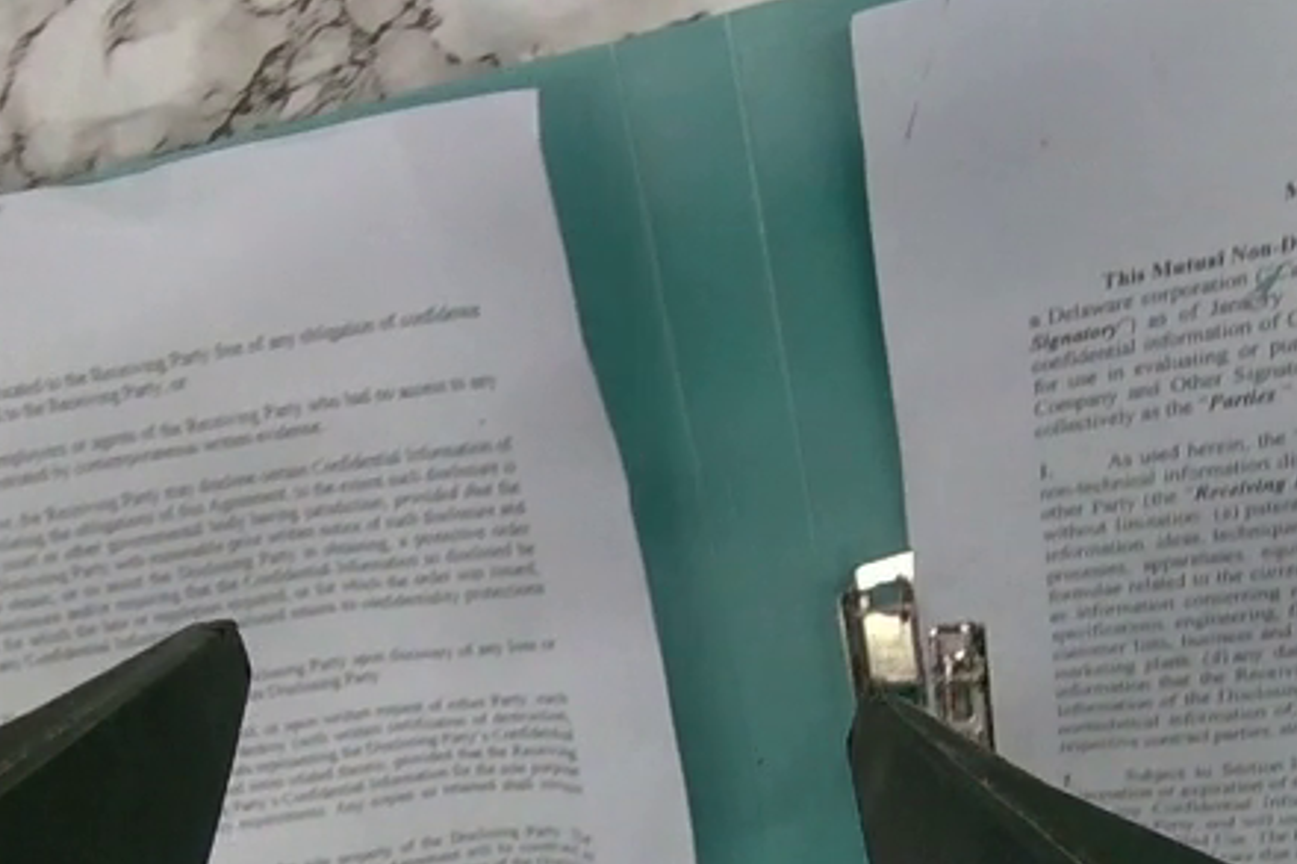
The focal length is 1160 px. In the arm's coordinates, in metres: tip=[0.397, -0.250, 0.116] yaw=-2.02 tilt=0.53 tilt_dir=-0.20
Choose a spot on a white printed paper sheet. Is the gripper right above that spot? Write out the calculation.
White printed paper sheet: pixel (1218, 387)
Spot straight below the gripper: (615, 504)
Offset right in the image ≈ 0.112 m
Offset up in the image ≈ 0.027 m
Image right, in the arm's axes = (cos(yaw), sin(yaw)) = (cos(-2.02), sin(-2.02)) = (-0.434, -0.901)
Image up, in the arm's axes = (-sin(yaw), cos(yaw)) = (0.901, -0.434)
Move = offset right × image right + offset up × image up = 0.112 × (-0.434, -0.901) + 0.027 × (0.901, -0.434) = (-0.024, -0.113) m
Goal = tip + move = (0.397, -0.250) + (-0.024, -0.113) = (0.373, -0.363) m
Length of the move = √((-0.024)² + (-0.113)²) = 0.116 m
Lined up (within 0.02 m)? 0.116 ≥ 0.02, so no
